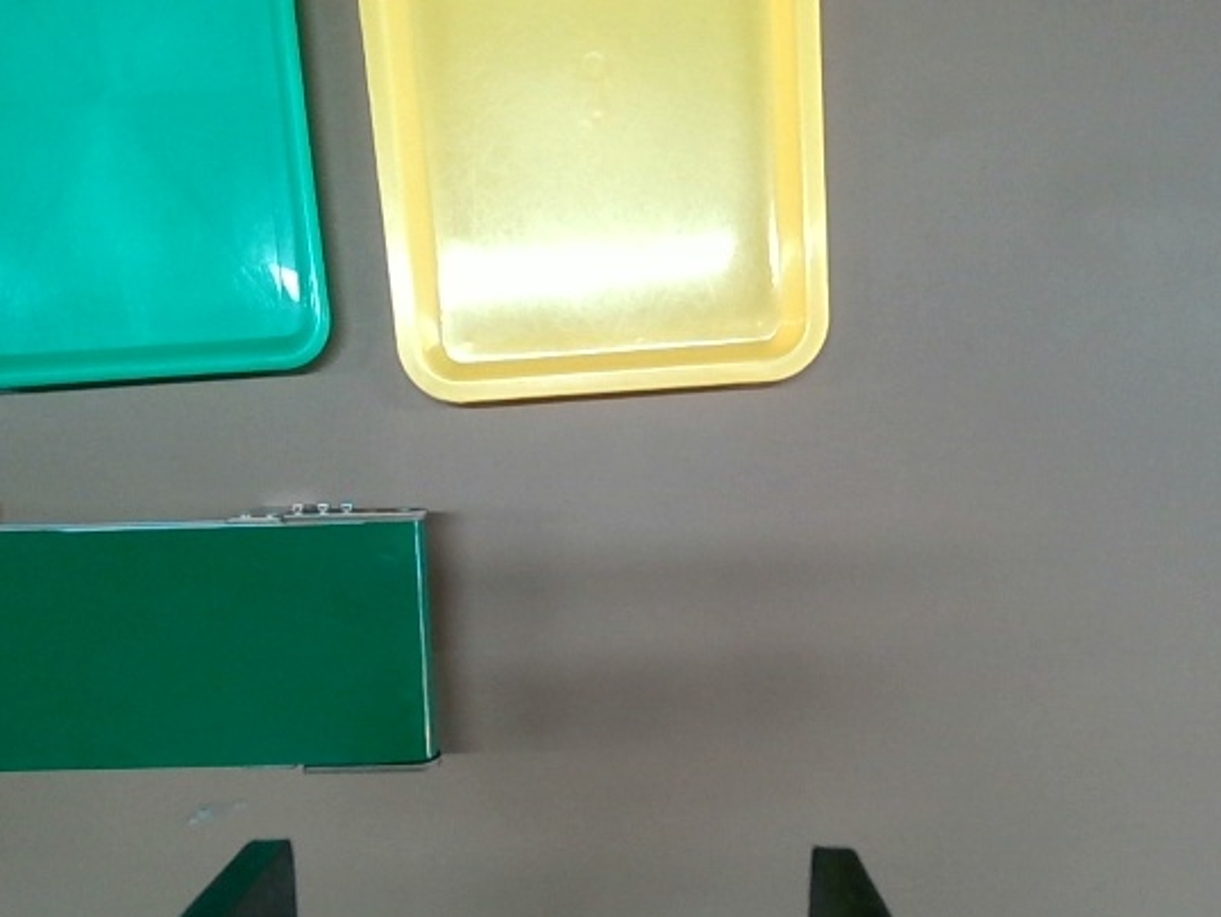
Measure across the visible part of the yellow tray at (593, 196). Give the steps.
Real size ≈ 27.0 cm
Opposite edges: (381, 203), (826, 189)
Size in pixels = √((826 - 381)² + (203 - 189)²) = 445 px
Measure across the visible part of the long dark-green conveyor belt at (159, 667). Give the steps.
Real size ≈ 14.8 cm
Opposite edges: (157, 524), (162, 765)
Size in pixels = √((162 - 157)² + (765 - 524)²) = 241 px
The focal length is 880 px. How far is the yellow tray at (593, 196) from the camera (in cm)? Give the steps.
Depth = focal length × real size / size in pixels = 880 × 27.0 / 445 = 53.4 cm
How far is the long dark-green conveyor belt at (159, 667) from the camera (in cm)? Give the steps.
Depth = focal length × real size / size in pixels = 880 × 14.8 / 241 = 54.0 cm
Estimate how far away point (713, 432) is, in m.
0.572
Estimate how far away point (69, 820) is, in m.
0.611
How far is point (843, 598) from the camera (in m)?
0.593
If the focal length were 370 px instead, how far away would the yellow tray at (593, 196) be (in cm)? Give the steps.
Depth = focal length × real size / size in pixels = 370 × 27.0 / 445 = 22.4 cm
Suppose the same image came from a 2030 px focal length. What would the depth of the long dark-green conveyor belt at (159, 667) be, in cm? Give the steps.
Depth = focal length × real size / size in pixels = 2030 × 14.8 / 241 = 124.7 cm
